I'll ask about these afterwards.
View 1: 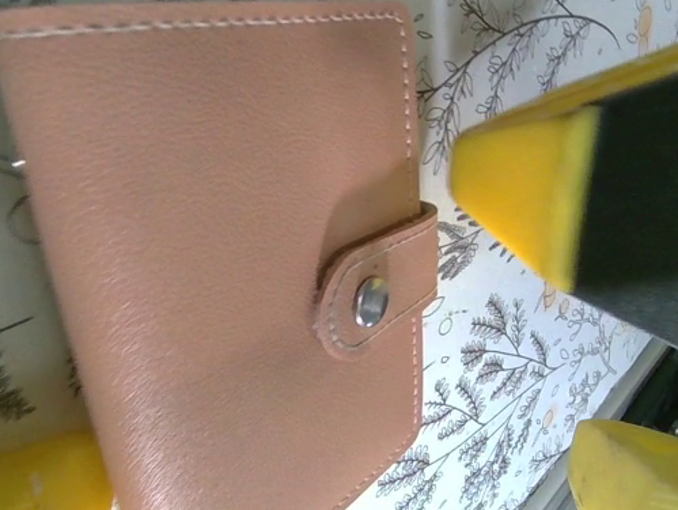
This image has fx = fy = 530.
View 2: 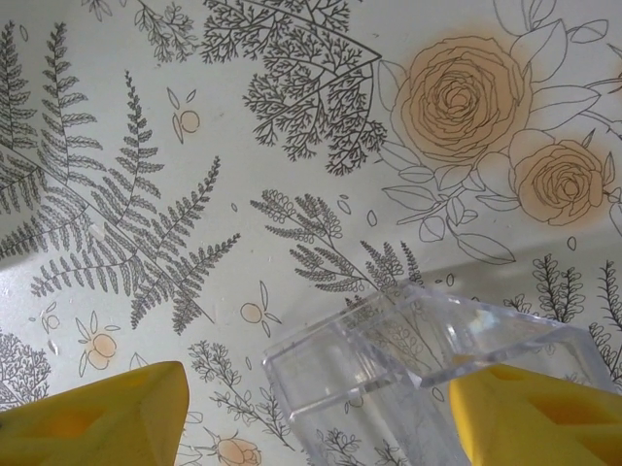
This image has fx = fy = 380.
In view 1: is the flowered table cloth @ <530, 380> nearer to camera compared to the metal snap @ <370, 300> No.
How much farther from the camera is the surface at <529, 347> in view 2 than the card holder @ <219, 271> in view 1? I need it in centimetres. 4.8 cm.
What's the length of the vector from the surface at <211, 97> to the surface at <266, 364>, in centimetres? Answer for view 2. 10.1 cm.
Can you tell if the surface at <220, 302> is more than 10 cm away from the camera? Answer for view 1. No.
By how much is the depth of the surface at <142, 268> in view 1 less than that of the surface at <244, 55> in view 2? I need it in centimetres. 5.4 cm.
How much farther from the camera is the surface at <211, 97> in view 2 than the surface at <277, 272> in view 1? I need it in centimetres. 4.2 cm.
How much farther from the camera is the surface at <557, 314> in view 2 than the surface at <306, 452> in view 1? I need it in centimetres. 2.7 cm.
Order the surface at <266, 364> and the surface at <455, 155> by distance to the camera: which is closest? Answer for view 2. The surface at <455, 155>.
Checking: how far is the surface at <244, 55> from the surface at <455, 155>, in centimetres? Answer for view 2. 7.7 cm.
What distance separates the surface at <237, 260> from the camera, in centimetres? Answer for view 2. 14.1 cm.
